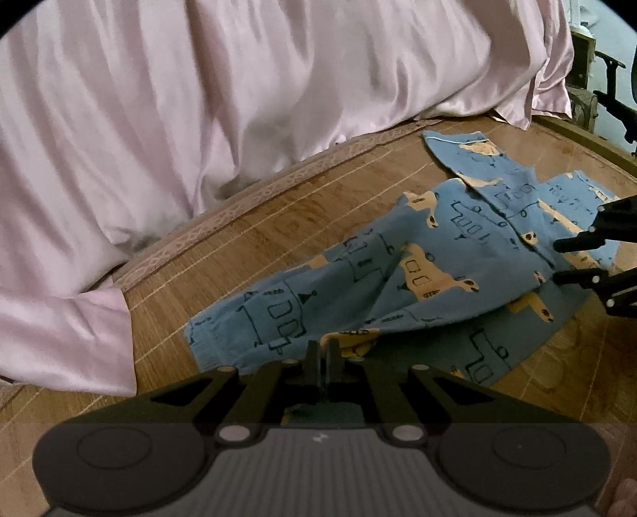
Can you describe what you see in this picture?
Your black gripper is in front of a crumpled blue garment with animal and vehicle prints, lying on a brown mat-like surface beside a draped pink satin sheet, with a second black gripper at the right edge.
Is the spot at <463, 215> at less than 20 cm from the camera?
no
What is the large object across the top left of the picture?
It is a shiny, pale pink sheet hanging in folds.
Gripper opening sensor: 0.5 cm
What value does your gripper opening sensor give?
My gripper opening sensor reads 0.5 cm.
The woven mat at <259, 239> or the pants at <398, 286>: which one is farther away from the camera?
the woven mat
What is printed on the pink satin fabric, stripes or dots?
Neither, because the pink satin fabric is plain.
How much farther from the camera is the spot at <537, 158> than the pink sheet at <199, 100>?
13.5 cm
